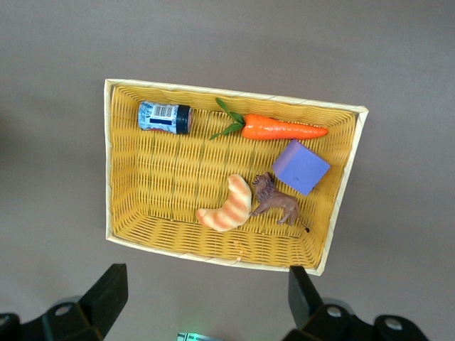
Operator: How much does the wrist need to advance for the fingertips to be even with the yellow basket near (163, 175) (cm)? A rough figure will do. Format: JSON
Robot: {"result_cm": 35}
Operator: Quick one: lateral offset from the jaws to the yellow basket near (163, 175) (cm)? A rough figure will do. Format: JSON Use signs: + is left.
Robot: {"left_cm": 11}
